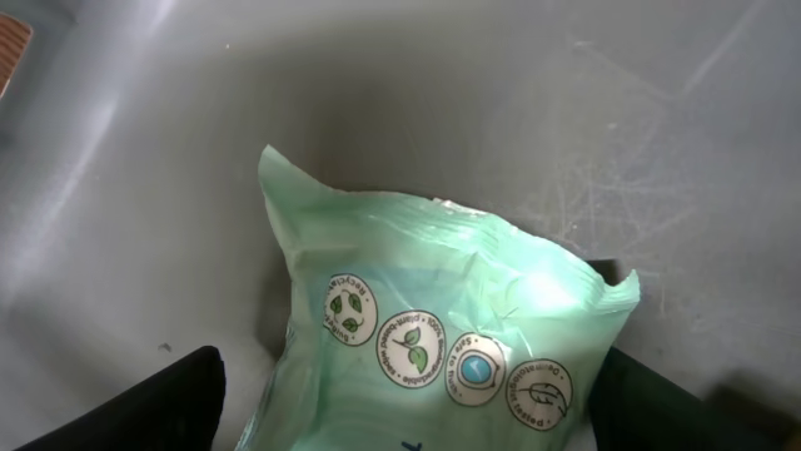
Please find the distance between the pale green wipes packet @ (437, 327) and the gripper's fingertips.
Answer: 0.7 in
